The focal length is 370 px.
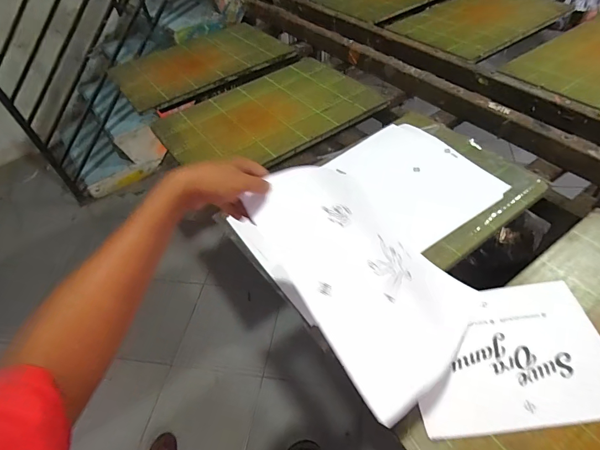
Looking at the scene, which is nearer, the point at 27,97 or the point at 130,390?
the point at 130,390

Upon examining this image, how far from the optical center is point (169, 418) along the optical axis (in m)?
1.420

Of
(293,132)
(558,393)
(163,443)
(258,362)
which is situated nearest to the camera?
(558,393)

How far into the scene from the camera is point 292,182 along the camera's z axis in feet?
1.644

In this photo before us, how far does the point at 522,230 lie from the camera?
1118mm

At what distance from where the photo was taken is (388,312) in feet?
1.503

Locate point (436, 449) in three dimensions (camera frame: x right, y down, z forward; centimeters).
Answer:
(17.9, 29.5, 47.9)

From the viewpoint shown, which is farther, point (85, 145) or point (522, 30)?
point (85, 145)

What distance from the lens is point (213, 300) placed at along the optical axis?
5.542ft

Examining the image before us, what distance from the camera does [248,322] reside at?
163.0cm

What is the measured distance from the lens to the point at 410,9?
1.472m

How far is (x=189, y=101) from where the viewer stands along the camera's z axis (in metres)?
1.160

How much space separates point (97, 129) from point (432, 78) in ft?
6.698

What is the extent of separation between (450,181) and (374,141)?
8.26 inches

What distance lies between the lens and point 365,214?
57.8cm

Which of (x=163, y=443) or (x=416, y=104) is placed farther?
(x=163, y=443)

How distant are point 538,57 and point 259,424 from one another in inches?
60.62

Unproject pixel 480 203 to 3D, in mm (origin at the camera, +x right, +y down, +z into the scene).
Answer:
(371, -45, 745)

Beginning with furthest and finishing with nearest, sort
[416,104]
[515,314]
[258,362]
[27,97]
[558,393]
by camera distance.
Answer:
[27,97]
[258,362]
[416,104]
[515,314]
[558,393]

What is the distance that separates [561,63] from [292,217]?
41.86 inches

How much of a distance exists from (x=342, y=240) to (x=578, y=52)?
43.23 inches

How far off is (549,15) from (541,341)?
124.5 cm

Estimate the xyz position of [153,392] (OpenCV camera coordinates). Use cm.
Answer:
(-57.0, 65.2, 145.4)
